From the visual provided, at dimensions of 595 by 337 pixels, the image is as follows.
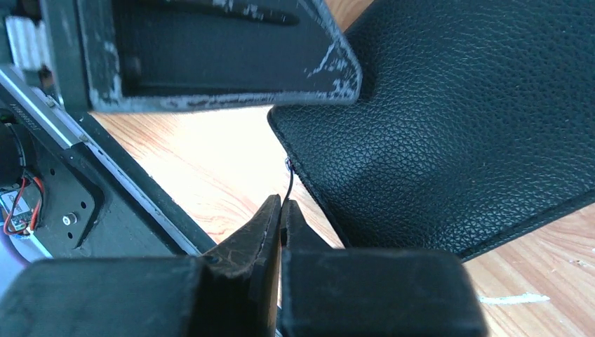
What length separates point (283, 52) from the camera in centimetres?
8.5

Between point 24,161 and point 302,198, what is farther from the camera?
point 24,161

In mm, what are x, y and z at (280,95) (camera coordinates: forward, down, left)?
(88, -21, 4)

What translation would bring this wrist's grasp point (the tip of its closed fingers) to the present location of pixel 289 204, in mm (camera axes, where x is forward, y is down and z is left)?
(-16, -1, -4)

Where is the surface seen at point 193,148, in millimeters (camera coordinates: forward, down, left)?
(199, -12, 67)

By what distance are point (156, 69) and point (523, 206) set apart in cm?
12.2

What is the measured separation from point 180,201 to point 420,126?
166mm

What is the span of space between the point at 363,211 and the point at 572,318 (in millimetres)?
112

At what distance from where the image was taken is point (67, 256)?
0.274 m

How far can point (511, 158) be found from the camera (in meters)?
0.104

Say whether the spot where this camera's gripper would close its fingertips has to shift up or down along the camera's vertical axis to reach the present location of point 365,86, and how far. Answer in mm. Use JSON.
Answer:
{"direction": "up", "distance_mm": 53}

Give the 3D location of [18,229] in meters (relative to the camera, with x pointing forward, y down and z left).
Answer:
(0.283, 0.059, 0.262)

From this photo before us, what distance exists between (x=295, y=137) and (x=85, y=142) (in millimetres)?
207

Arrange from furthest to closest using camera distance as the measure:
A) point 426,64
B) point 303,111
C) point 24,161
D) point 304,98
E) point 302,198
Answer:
point 24,161 > point 302,198 > point 303,111 > point 426,64 > point 304,98

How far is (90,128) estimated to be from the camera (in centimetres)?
24.2

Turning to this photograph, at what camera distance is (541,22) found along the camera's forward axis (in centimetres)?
9.9

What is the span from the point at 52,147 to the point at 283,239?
0.829ft

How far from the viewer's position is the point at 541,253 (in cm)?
13.9

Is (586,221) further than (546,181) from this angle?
Yes

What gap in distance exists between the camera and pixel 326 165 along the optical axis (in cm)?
13.8

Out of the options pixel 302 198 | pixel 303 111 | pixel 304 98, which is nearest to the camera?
pixel 304 98

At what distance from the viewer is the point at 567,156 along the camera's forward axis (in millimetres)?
96

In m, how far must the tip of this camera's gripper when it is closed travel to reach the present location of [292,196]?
0.031

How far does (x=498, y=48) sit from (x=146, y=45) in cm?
11.3

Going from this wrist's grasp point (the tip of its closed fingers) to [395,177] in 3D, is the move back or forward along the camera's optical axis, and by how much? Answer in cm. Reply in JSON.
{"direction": "back", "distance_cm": 2.5}

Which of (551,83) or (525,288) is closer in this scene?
(551,83)

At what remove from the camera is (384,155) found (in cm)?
12.6
